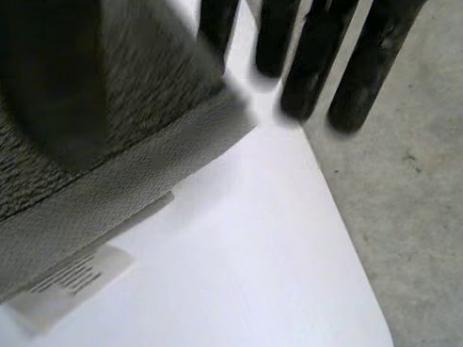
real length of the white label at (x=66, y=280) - 6cm
